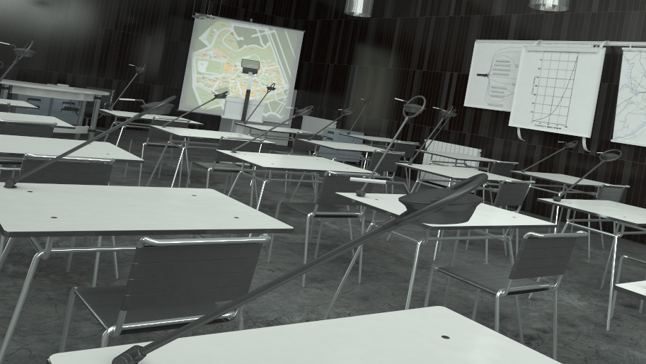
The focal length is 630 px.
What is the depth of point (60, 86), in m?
8.471
